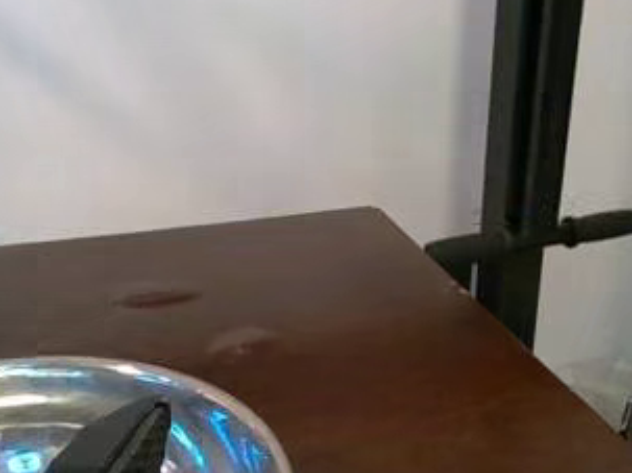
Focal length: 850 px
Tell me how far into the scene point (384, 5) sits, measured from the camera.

It's 89.4 cm away.

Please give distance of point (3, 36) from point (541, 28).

The distance is about 49.2 cm.

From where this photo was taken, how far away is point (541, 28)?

It's 72.8 cm away.

